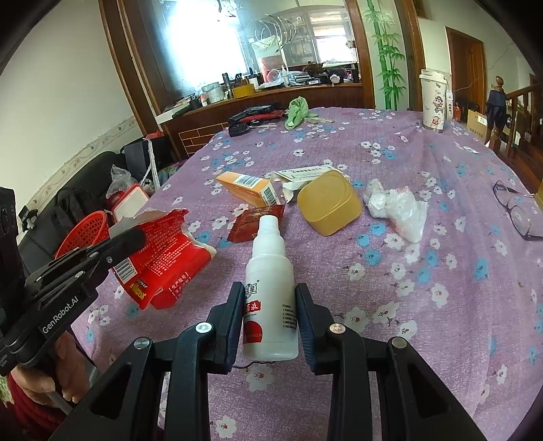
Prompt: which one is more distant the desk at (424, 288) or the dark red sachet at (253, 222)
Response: It's the dark red sachet.

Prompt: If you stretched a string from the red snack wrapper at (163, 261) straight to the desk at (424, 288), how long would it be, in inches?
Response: Just about 9.5 inches.

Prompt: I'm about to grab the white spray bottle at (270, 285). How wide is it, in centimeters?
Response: Approximately 2.7 centimeters.

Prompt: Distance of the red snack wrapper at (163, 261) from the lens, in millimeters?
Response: Estimated at 157 millimeters.

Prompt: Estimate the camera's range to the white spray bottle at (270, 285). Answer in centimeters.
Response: Roughly 10.8 centimeters.

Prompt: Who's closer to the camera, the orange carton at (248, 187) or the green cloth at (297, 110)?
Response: The orange carton, by the look of it.

